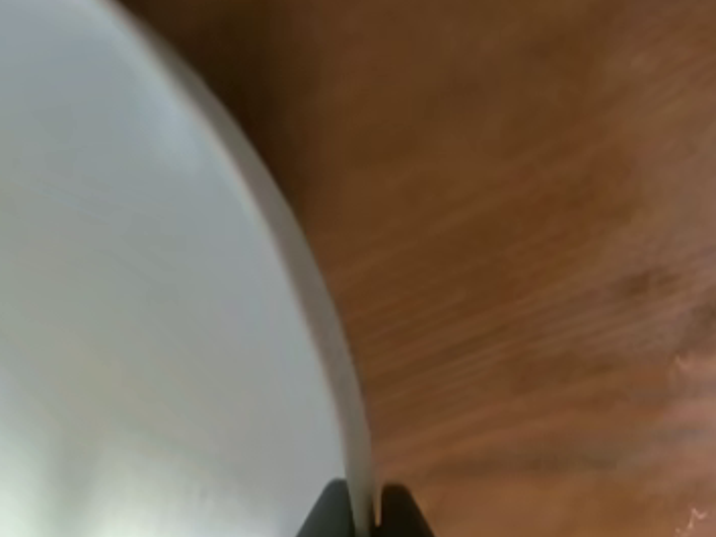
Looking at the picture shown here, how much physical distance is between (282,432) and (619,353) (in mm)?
86

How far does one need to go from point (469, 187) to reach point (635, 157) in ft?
0.118

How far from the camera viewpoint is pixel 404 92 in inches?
5.87

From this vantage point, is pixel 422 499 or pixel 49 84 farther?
pixel 422 499

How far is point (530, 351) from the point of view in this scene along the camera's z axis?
15.5cm

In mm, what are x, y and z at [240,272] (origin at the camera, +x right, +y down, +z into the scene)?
(-18, 1, 99)

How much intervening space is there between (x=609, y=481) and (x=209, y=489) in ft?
0.325

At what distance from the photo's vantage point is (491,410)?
0.527ft

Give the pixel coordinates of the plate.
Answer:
(9, 317)

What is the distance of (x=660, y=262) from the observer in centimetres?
14.3

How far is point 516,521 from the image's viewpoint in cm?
16.6

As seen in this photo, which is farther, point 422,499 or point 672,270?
point 422,499

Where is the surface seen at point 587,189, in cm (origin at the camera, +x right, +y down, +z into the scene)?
(5.0, -1.7, 14.4)

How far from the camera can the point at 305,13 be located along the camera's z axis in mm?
151

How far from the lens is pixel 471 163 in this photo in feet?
0.488

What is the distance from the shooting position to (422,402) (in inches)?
6.49

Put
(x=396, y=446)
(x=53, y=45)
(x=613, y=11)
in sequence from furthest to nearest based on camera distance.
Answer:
(x=396, y=446), (x=613, y=11), (x=53, y=45)
